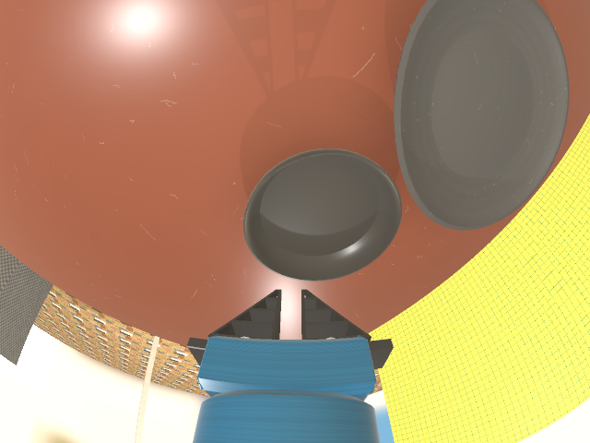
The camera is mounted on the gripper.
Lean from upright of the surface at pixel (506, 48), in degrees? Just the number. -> 90
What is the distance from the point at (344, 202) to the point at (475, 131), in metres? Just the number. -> 0.120
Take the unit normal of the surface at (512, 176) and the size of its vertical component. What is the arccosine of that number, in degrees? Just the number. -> 23
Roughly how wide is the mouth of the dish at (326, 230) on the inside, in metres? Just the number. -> 0.106
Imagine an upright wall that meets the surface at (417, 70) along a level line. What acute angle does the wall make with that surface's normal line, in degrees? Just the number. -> 27
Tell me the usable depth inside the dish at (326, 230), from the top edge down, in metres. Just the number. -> 0.020
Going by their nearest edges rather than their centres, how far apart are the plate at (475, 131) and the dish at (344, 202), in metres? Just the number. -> 0.006
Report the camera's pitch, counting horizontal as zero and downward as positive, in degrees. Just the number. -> 52
